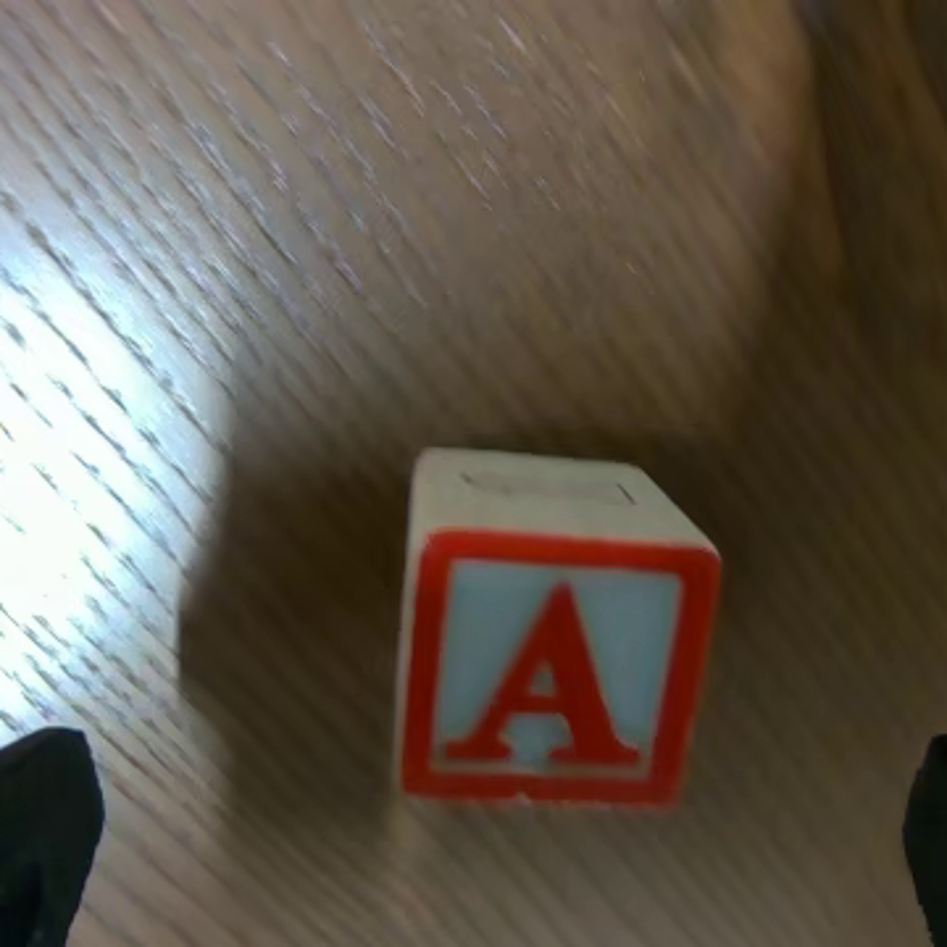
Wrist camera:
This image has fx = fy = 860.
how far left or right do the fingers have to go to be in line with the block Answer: For the block: 0.7 centimeters right.
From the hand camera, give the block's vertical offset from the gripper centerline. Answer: Should be 2.8 centimeters up.
